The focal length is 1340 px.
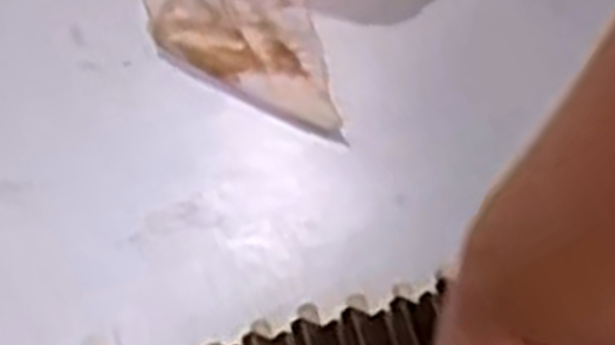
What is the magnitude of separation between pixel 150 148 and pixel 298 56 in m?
0.088

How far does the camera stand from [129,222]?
622mm

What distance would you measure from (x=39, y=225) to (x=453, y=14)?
0.237m

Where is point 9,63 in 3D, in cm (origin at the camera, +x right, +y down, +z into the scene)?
(-24.6, -9.0, 112.5)

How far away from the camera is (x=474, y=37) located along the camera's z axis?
680 mm

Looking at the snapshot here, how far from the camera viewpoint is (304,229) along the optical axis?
0.616 m

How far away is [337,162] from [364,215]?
3.2cm

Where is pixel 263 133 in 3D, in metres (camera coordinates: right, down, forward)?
(-0.021, -0.019, 0.655)

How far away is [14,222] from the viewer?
0.618 m

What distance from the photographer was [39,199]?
629 millimetres

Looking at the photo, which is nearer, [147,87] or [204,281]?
[204,281]

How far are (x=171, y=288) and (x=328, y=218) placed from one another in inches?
3.09

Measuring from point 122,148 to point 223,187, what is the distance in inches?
2.24

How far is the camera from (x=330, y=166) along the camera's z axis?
0.631 meters

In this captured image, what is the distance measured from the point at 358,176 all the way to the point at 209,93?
97mm

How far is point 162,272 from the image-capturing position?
618mm

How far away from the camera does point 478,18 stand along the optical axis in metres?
0.689

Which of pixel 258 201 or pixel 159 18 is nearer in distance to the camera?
pixel 258 201

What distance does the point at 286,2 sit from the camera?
0.706m

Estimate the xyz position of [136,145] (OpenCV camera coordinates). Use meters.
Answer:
(-0.082, -0.013, 0.655)
